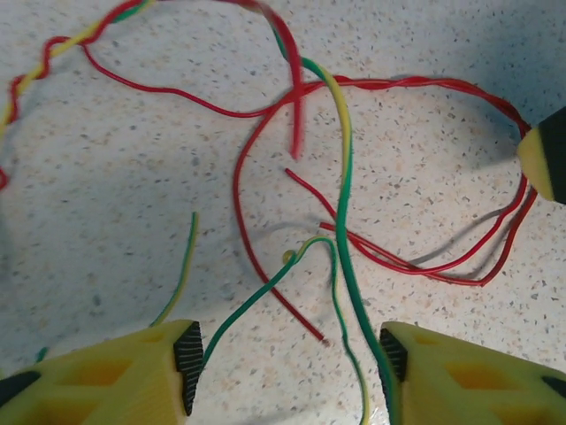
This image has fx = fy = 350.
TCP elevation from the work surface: 0.084 metres.
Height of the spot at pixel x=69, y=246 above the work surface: 0.000 metres.
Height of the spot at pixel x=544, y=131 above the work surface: 0.053 metres.
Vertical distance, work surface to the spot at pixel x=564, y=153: 0.056 metres.
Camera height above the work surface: 0.181 metres.
